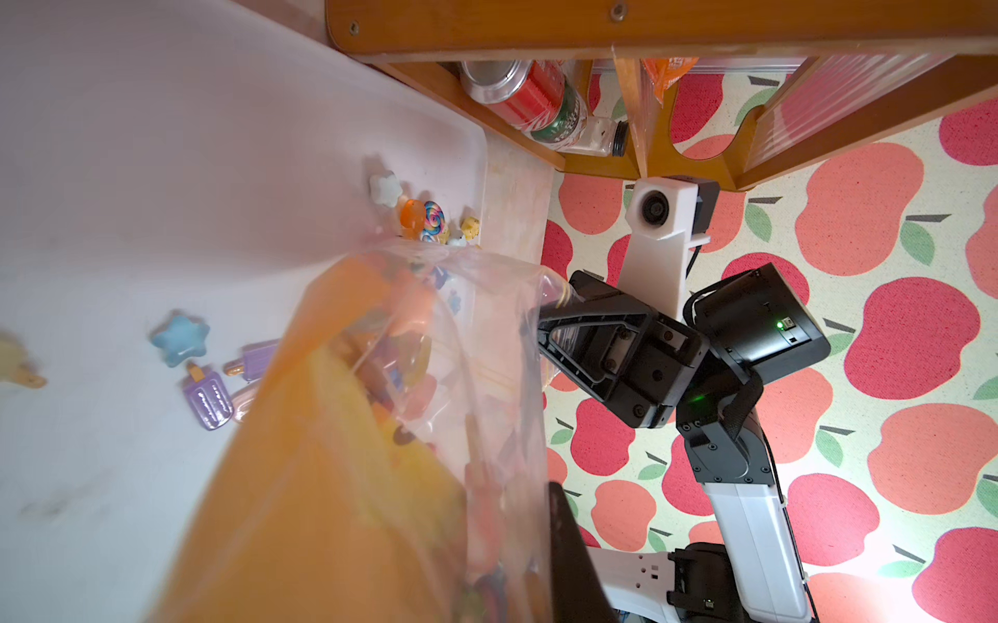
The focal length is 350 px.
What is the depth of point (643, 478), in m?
0.781
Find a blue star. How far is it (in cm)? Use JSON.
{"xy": [178, 340], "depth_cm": 15.4}
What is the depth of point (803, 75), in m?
0.336
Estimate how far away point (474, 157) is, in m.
0.354
